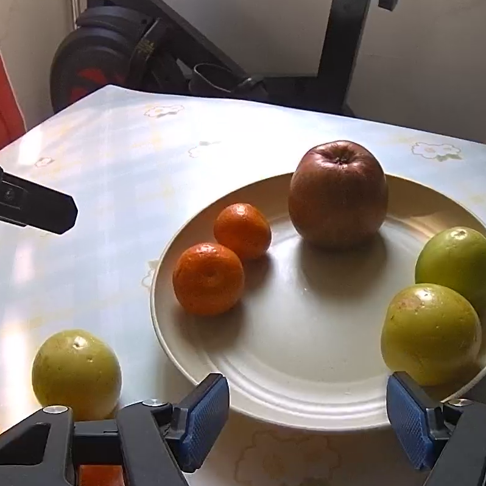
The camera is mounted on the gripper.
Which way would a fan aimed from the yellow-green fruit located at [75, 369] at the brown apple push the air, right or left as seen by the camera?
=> right
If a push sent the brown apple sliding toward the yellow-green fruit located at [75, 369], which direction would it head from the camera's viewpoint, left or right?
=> left
